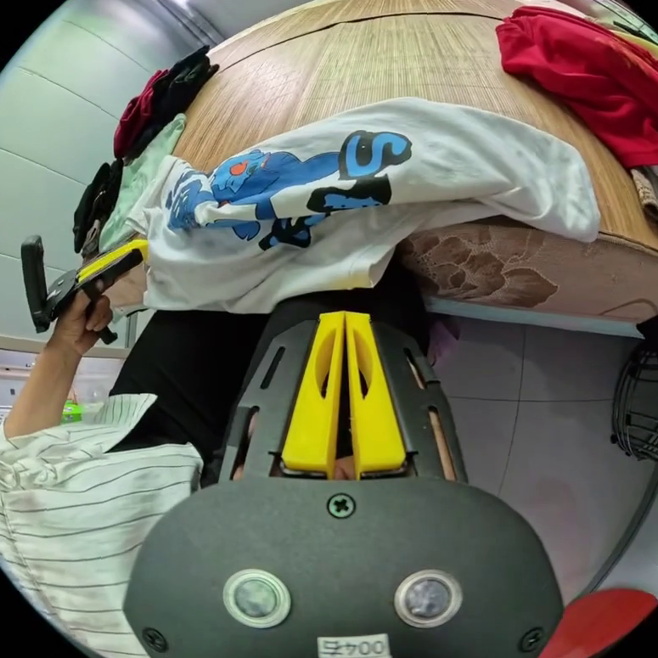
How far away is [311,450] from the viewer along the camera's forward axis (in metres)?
0.064

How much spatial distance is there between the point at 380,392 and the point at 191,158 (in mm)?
643

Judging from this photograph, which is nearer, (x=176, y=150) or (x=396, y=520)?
(x=396, y=520)

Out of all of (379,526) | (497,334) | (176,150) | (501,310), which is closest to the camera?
(379,526)

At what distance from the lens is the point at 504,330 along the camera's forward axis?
2.176 feet

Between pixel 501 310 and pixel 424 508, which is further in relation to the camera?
pixel 501 310

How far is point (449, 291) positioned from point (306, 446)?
29.8 centimetres

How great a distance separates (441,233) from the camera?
218 mm

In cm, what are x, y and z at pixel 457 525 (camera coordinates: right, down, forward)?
(2.8, 4.5, 3.8)

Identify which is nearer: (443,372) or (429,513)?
(429,513)

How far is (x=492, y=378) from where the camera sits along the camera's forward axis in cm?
66.4

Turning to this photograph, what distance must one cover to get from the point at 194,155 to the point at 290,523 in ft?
2.154

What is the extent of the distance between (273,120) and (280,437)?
48.9 centimetres

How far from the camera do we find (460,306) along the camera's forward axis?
1.108 ft

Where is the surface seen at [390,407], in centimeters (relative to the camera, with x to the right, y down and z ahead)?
(2.0, 2.6, 7.4)

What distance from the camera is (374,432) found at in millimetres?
67

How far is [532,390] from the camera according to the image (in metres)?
0.603

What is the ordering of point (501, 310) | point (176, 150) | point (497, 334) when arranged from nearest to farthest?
point (501, 310), point (176, 150), point (497, 334)

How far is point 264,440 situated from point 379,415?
37 mm

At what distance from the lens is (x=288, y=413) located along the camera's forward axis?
0.074 m

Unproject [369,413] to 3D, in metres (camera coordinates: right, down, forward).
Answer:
(0.013, 0.027, 0.072)

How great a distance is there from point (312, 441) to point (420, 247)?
0.241 metres

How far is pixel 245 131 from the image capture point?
13.89 inches
